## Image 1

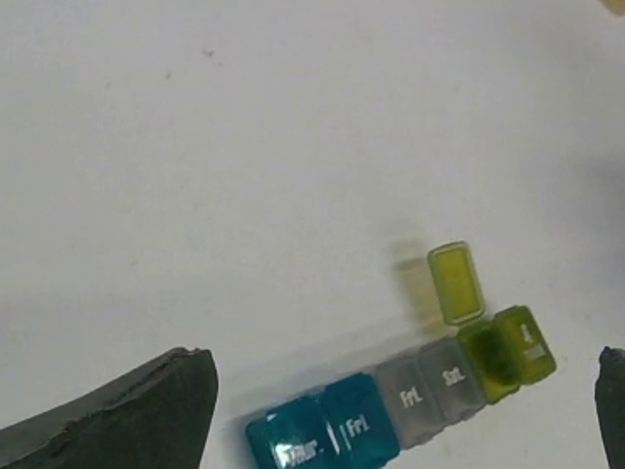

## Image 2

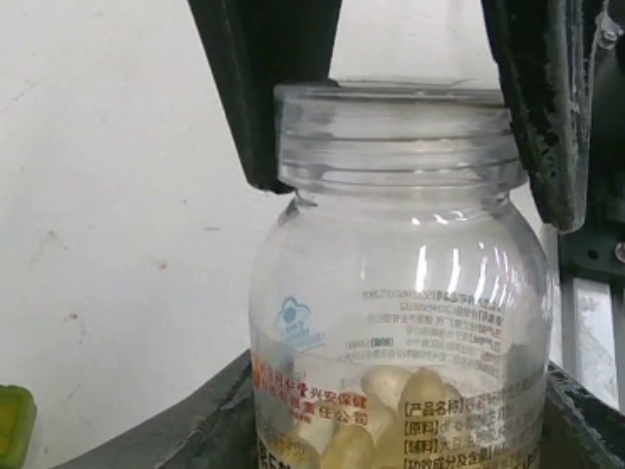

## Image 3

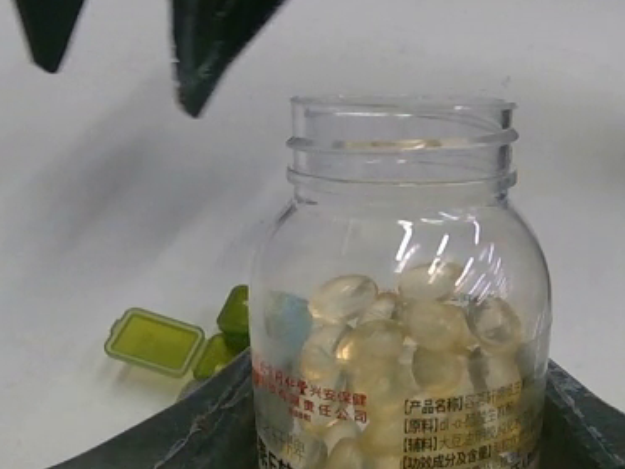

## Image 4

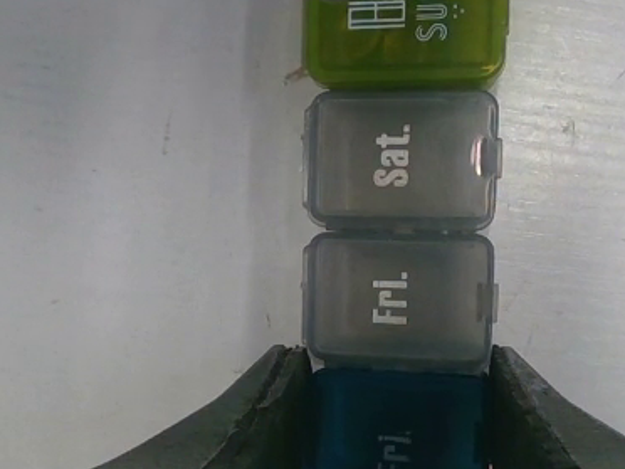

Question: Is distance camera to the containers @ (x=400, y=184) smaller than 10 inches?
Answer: Yes.

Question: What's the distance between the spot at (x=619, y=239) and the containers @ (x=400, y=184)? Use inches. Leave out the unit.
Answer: 2.1

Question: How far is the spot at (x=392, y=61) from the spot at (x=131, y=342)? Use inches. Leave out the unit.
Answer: 3.8

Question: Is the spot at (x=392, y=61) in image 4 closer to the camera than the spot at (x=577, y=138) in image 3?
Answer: Yes.

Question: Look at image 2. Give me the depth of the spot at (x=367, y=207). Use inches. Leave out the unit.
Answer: 3.6

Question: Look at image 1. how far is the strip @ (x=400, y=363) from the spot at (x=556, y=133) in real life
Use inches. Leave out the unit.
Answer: 10.3

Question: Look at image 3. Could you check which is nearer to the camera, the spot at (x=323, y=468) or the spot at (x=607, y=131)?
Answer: spot at (x=323, y=468)

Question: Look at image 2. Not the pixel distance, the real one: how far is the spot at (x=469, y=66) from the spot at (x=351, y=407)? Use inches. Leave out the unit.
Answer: 14.0

